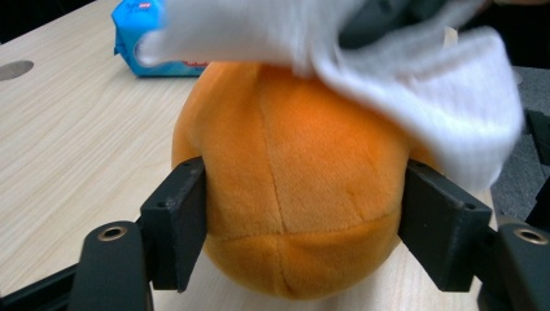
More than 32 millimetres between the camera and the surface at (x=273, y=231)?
yep
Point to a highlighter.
highlighter not visible
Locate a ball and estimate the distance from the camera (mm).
(x=292, y=175), 75 millimetres
